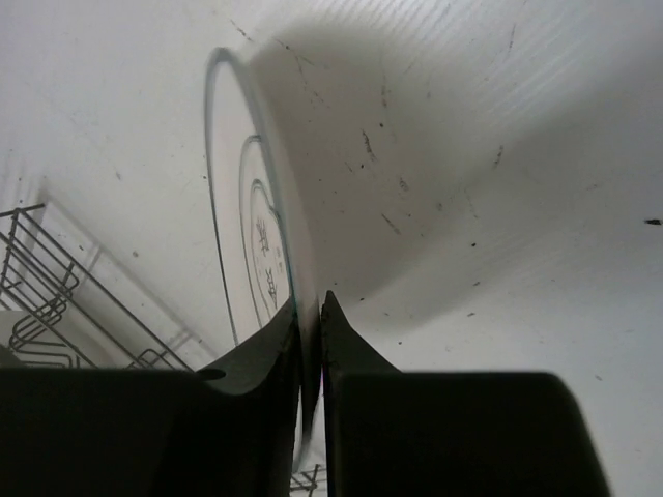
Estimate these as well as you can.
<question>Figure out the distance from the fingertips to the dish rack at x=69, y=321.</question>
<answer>~445 millimetres</answer>
